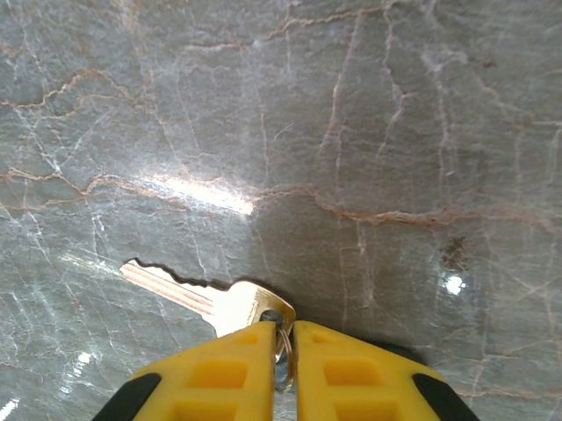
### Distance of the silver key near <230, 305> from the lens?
Roughly 0.098 metres

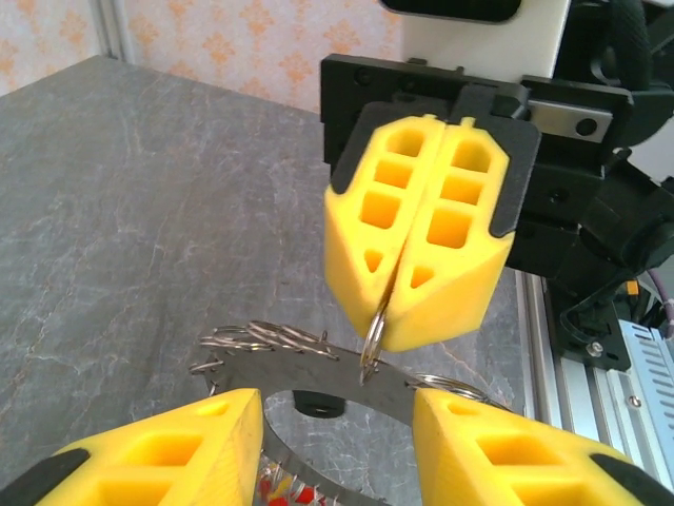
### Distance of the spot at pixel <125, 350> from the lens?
Roughly 0.324 metres

